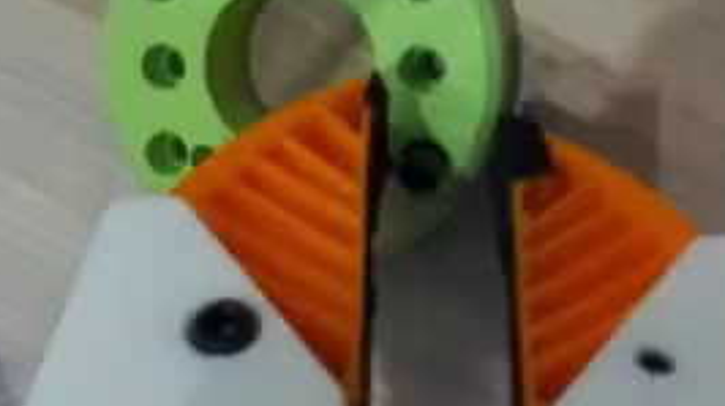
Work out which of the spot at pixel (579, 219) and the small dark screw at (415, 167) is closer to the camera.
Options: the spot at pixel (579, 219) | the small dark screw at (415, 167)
the spot at pixel (579, 219)
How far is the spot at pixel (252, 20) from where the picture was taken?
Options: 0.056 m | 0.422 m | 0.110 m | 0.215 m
0.215 m
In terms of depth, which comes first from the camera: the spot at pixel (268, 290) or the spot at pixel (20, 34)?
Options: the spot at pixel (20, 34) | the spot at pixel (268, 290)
the spot at pixel (268, 290)
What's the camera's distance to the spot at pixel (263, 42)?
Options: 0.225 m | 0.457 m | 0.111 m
0.225 m
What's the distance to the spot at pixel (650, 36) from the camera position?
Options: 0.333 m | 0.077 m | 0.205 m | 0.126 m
0.205 m
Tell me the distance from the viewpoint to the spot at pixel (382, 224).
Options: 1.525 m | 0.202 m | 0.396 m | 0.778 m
0.202 m
